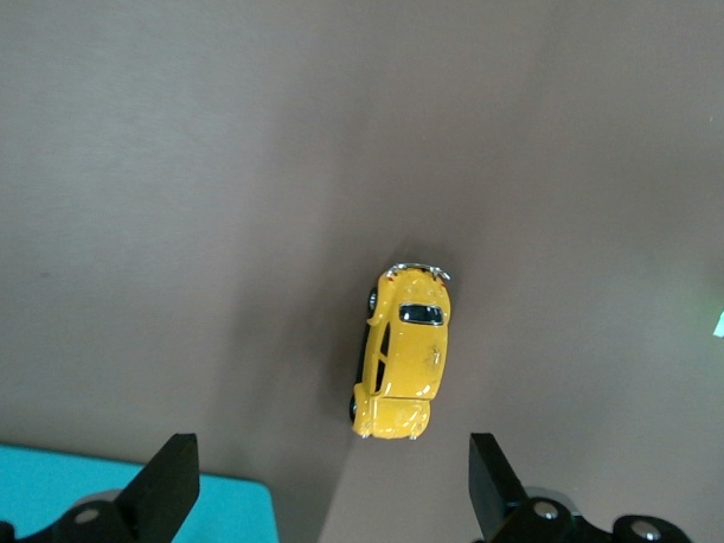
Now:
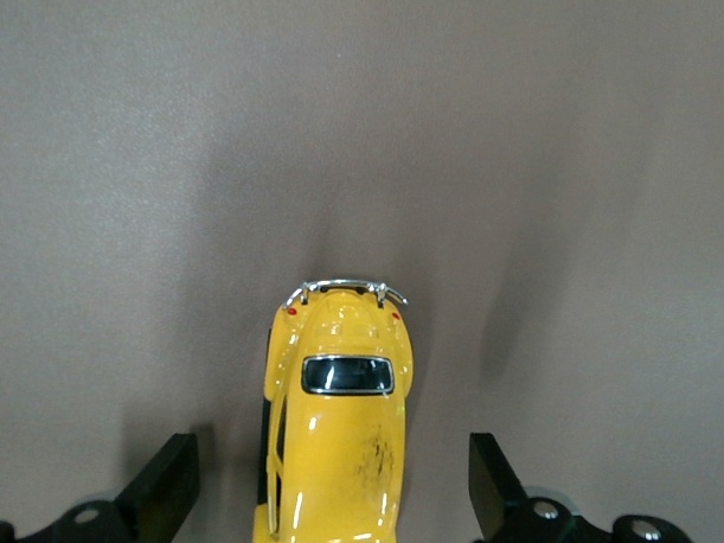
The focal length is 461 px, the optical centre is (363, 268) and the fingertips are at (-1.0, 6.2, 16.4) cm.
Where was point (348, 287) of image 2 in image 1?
[418, 268]
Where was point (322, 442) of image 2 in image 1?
[407, 346]
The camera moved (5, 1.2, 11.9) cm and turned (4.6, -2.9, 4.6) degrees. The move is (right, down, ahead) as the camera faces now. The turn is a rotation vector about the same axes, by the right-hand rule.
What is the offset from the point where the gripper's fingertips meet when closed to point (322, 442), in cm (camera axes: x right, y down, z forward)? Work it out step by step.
Match in image 1: (407, 346)
Lens distortion: small
With the camera's turn undone = (407, 346) rotated by (-4.6, 2.9, -4.6) degrees = (439, 380)
Parallax in x = 439 − 322 = 117 px
Pixels from centre = 439 − 363 = 76 px
Depth = (focal length × move right − pixels from centre × move ahead) ÷ parallax = (461 × 5 − 76 × 11.9) ÷ 117 = (2305 − 904.4) ÷ 117 = 1400.6 ÷ 117 = 12.0 cm
Right of the camera = (x − centre x) × depth ÷ focal length = (322 − 363) × 12.0 ÷ 461 = -1.1 cm
Down from the camera = (y − centre y) × depth ÷ focal length = (442 − 268) × 12.0 ÷ 461 = 4.5 cm
From the fingertips = (right, down, depth) − fingertips = (-1.1, 4.5, 12.0) − (-1.0, 6.2, 16.4) = (-0.1, -1.7, -4.4) cm
Between the fingers? no
